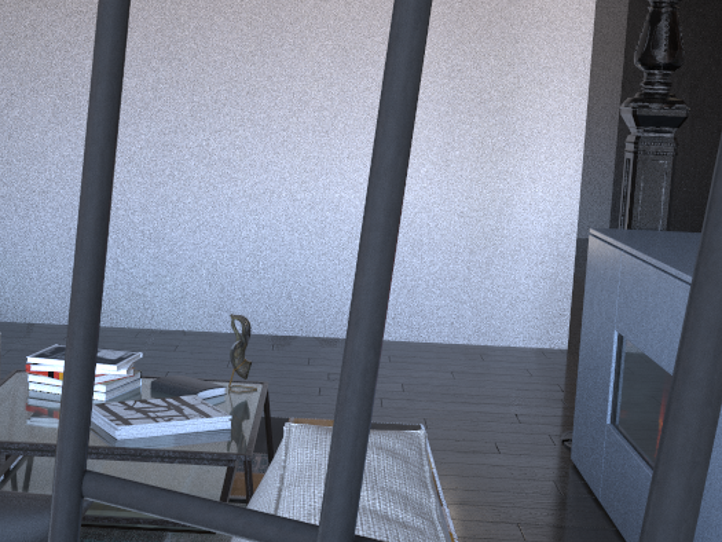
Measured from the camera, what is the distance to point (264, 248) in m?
6.40

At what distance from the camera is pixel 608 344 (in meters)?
3.91

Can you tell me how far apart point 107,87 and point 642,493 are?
3168 mm

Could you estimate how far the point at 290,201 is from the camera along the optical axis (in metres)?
6.37

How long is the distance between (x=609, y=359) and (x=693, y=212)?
6.00 m

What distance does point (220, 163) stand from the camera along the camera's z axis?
6339 mm

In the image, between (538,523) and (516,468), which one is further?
(516,468)

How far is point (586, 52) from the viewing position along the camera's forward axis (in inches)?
248

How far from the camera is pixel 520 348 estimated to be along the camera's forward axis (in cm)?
646

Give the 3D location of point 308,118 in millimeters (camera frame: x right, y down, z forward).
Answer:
(-272, -784, 6317)

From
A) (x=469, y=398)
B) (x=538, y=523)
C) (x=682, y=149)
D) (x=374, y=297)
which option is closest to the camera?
(x=374, y=297)

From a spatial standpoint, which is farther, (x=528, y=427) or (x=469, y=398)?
(x=469, y=398)

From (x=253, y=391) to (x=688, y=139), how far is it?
712 centimetres

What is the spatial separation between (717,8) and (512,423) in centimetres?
545

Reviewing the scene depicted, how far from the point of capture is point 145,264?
640 cm

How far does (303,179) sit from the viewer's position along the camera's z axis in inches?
250

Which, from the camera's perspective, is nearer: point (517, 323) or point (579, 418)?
point (579, 418)

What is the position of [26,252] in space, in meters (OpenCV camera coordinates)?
(-1.77, -0.10, 6.38)

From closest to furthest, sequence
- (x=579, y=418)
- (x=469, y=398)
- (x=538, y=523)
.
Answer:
(x=538, y=523) < (x=579, y=418) < (x=469, y=398)

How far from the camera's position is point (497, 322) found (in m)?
6.49

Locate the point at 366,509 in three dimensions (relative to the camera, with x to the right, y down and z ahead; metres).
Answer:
(0.01, 0.34, 1.75)

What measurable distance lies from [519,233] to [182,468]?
3385mm

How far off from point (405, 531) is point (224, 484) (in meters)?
1.26
